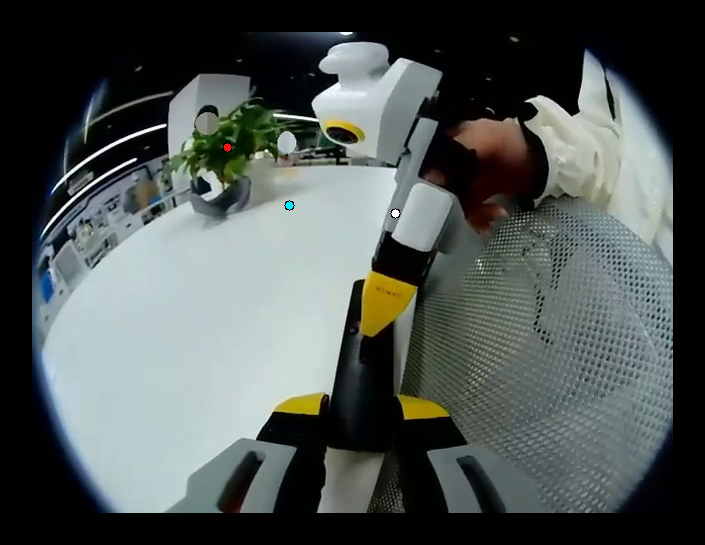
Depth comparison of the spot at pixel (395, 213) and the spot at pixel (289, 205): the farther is the spot at pixel (289, 205).
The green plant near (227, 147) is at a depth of 37.3 cm.
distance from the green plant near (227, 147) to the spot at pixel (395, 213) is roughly 56.6 cm
